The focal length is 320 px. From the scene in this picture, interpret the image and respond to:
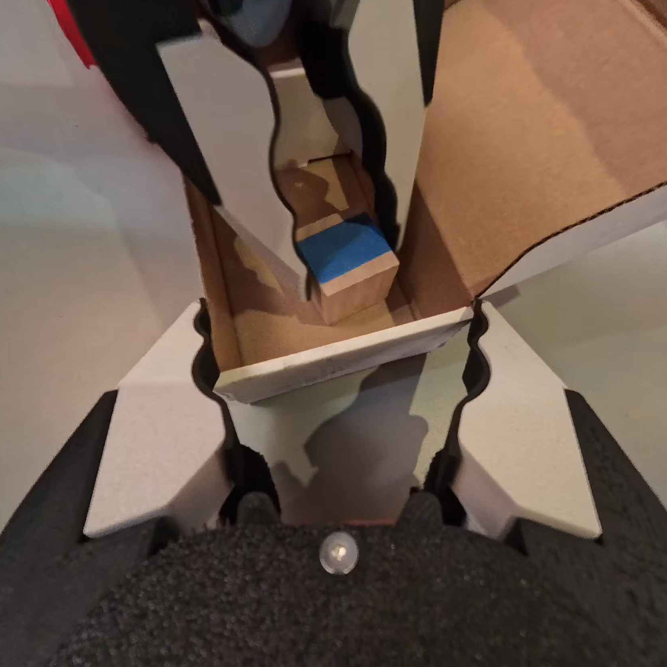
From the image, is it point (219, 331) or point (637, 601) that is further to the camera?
point (219, 331)

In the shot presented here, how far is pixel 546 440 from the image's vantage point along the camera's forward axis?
70mm

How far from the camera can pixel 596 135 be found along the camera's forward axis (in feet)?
0.390

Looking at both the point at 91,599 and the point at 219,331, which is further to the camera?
the point at 219,331

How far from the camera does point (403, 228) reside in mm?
149

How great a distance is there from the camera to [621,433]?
0.162 metres

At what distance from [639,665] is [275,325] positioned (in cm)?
16.4

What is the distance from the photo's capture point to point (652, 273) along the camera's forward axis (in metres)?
0.193

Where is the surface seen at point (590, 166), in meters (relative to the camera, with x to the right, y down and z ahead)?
(0.098, -0.064, 0.118)

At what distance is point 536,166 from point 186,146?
12.9cm

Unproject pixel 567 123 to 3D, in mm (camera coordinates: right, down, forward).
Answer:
(93, -83, 124)

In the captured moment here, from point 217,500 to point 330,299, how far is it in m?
0.096

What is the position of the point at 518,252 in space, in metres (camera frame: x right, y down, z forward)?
(0.073, -0.032, 0.124)

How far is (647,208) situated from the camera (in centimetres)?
9.0

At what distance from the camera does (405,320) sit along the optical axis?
18.1 centimetres

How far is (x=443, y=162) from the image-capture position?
0.144m

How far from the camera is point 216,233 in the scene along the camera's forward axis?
197 mm

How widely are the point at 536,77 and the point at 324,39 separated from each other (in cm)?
9.5

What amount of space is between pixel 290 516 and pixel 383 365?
8.5 centimetres

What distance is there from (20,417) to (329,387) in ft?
0.498
